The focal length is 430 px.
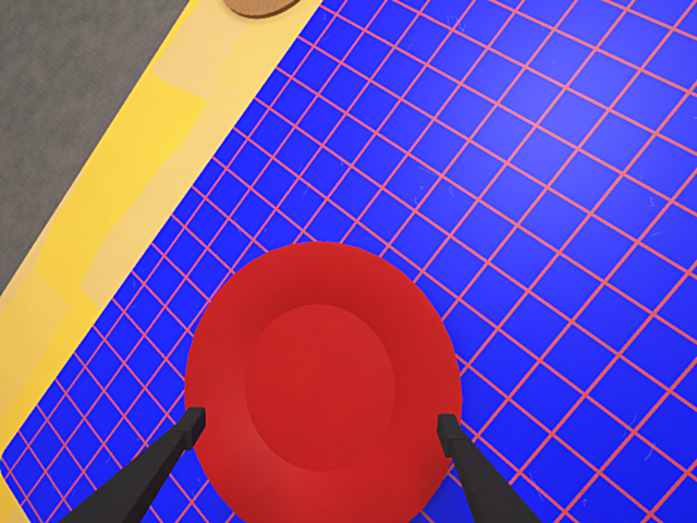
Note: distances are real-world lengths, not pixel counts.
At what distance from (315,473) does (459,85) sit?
9.52 inches

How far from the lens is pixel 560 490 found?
21.4 cm

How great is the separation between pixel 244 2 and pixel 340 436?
306mm

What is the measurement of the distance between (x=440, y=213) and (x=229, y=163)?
0.497ft

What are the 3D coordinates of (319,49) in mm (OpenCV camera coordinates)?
(-19, -143, 294)

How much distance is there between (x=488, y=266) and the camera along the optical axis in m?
0.24

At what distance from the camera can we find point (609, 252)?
0.22 metres

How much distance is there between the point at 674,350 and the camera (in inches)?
8.16

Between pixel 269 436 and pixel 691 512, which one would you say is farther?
pixel 269 436

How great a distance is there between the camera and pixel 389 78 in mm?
274

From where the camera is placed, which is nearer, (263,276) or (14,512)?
(263,276)

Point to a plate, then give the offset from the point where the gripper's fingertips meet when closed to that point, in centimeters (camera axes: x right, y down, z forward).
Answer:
(322, 389), offset (-0.4, 1.1, 7.9)

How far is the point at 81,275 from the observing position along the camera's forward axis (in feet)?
1.10

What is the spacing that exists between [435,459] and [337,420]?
5.9cm

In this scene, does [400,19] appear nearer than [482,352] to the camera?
No

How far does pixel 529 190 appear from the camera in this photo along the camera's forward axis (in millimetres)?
238

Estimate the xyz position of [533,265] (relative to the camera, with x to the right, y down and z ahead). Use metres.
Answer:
(0.099, 0.002, 0.232)

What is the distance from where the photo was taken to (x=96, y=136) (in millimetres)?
1288
